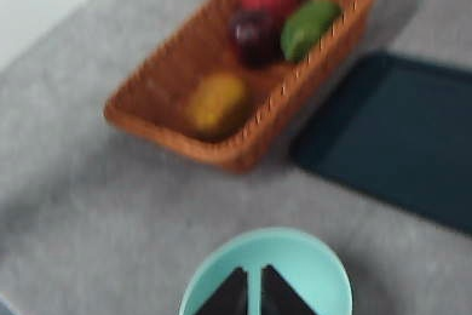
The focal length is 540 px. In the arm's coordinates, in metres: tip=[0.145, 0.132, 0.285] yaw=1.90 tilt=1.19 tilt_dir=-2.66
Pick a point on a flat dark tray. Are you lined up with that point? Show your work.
Flat dark tray: pixel (465, 155)
Where the gripper would land, going straight down: below the image
Gap right in the image: about 0.090 m
Gap up in the image: about 0.254 m
Image right, in the arm's axes = (cos(yaw), sin(yaw)) = (cos(1.90), sin(1.90)) = (-0.323, 0.946)
Image up, in the arm's axes = (-sin(yaw), cos(yaw)) = (-0.946, -0.323)
Move = gap right * image right + gap up * image up = 0.090 * (-0.323, 0.946) + 0.254 * (-0.946, -0.323) = (-0.269, 0.003) m
Target = tip + move = (0.145, 0.132) + (-0.269, 0.003) = (-0.124, 0.135) m
Distance to move = sqrt((-0.269)^2 + 0.003^2) = 0.269 m
Lined up (within 0.02 m)? 0.269 >= 0.02, so no
